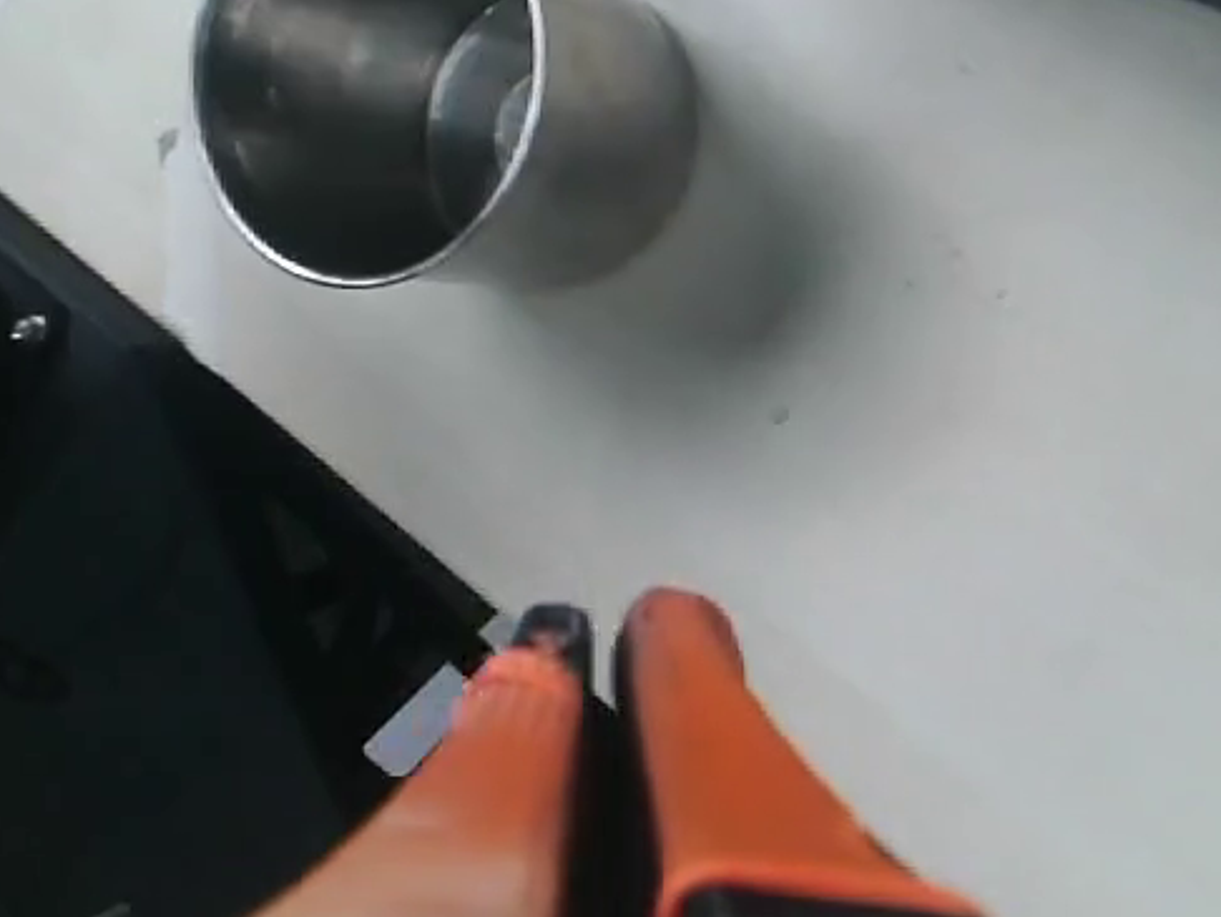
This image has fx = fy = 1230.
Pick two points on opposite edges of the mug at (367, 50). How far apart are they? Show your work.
Real size ≈ 11.0 cm
Opposite edges: (194, 50), (684, 50)
Size in the image = 684 - 194 = 490 px
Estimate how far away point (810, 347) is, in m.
0.284
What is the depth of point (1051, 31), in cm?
26.0
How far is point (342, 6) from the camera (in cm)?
28.4
